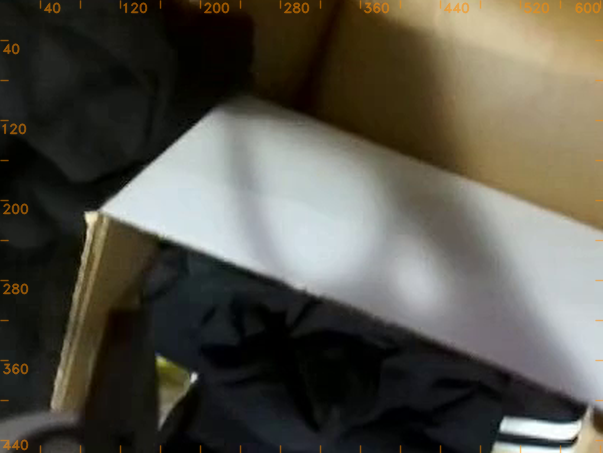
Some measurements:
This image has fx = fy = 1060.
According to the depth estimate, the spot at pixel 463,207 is 78.5 centimetres from the camera.
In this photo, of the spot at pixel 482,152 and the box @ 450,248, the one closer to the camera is the box @ 450,248.
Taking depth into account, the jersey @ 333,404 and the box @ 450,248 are 13.4 centimetres apart.
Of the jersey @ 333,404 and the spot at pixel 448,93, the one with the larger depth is the spot at pixel 448,93.
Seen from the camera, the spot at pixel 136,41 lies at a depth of 76.1 centimetres.
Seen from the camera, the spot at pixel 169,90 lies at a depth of 76.5 centimetres.
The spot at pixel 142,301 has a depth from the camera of 75.1 centimetres.
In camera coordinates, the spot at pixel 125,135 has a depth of 75.1 centimetres.
